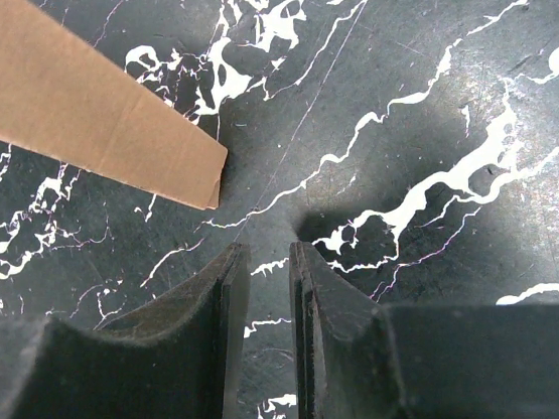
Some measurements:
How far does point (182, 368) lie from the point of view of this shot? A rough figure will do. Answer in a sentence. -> The estimated depth of point (182, 368) from the camera is 6 centimetres.
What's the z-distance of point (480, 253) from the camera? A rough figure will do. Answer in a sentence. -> Point (480, 253) lies at roughly 15 centimetres from the camera.
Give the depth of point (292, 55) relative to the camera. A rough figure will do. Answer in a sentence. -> The distance from the camera to point (292, 55) is 17 centimetres.
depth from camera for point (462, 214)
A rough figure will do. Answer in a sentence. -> Seen from the camera, point (462, 214) lies at a depth of 15 centimetres.
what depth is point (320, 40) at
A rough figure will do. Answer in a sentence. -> The depth of point (320, 40) is 17 centimetres.
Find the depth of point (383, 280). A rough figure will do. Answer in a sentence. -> The distance between the lens and point (383, 280) is 17 centimetres.
